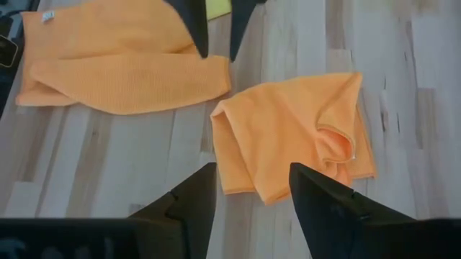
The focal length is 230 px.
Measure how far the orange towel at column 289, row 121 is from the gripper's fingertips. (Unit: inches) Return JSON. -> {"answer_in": 8.9}
